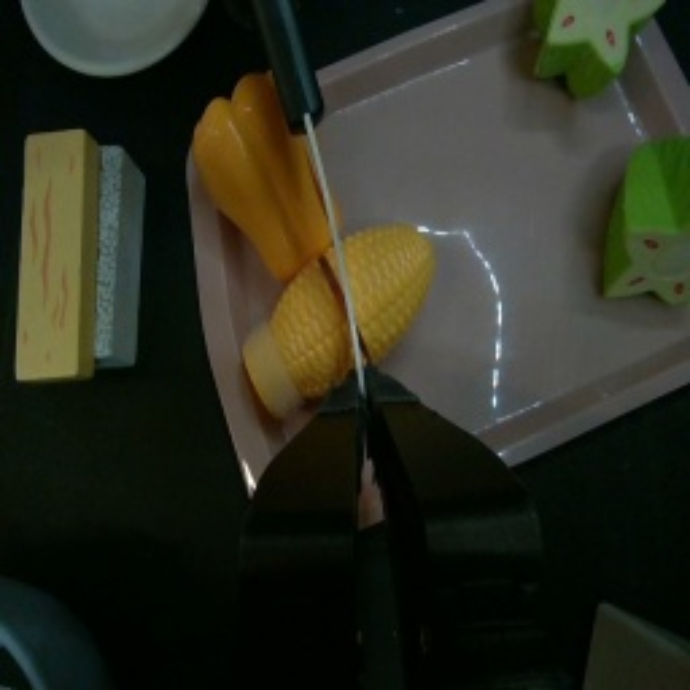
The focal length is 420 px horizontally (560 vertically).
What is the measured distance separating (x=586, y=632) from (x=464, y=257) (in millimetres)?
120

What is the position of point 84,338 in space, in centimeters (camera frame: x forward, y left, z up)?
(15.4, 9.5, 0.2)

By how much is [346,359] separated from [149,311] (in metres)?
0.094

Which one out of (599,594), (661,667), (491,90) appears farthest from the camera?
(491,90)

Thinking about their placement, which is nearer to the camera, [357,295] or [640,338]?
[357,295]

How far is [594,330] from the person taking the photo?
17.7 cm

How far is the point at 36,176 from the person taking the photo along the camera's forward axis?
15.8cm

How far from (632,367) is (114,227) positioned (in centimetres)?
21.4

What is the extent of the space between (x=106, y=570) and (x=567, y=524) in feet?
0.604

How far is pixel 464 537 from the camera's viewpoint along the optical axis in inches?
2.80

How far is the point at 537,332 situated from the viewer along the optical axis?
177 millimetres

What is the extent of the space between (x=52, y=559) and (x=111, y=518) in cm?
2.6

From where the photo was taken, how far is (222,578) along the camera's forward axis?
0.166 metres

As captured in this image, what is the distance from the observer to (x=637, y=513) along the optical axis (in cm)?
16.6

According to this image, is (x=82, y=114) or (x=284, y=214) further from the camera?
(x=82, y=114)

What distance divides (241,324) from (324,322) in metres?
0.045

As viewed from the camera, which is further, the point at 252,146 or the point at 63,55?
the point at 63,55

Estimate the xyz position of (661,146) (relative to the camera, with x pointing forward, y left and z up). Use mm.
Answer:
(164, -124, 59)

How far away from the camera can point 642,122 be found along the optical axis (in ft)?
0.623

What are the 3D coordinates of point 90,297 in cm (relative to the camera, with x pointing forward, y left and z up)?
(15.7, 9.5, 1.4)

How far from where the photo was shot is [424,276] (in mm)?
155

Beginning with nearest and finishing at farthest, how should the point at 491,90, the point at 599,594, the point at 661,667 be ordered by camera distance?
1. the point at 661,667
2. the point at 599,594
3. the point at 491,90

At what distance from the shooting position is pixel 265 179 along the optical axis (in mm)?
147
